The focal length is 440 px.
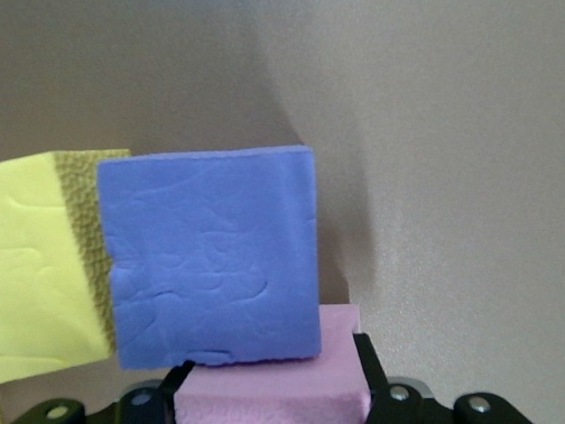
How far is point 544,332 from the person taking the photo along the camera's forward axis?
0.607ft

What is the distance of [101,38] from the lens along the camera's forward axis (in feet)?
0.566

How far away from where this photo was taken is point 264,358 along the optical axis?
0.125m

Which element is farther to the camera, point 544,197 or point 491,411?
point 544,197

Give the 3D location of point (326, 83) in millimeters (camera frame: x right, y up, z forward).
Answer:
(18, 52, 173)

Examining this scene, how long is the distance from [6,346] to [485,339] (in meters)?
0.177

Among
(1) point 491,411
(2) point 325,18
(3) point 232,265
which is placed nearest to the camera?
(1) point 491,411

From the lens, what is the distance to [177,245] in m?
0.122

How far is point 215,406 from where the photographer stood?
4.51 inches

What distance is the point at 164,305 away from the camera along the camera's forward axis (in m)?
0.125

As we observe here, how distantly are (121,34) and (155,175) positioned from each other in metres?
0.084

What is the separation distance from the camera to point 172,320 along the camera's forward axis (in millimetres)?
125

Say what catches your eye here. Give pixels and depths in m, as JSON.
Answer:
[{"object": "small matte purple cube", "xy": [213, 258], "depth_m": 0.123}, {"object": "pale pink cube", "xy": [268, 404], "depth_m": 0.114}, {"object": "yellow cube", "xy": [17, 270], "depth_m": 0.123}]

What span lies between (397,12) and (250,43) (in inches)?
2.37

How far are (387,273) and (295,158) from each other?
86 millimetres

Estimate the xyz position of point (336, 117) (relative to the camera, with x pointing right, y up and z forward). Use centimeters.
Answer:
(2.2, 3.9, 17.4)

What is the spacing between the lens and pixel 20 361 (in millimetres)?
127

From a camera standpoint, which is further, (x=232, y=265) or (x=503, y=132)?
(x=503, y=132)
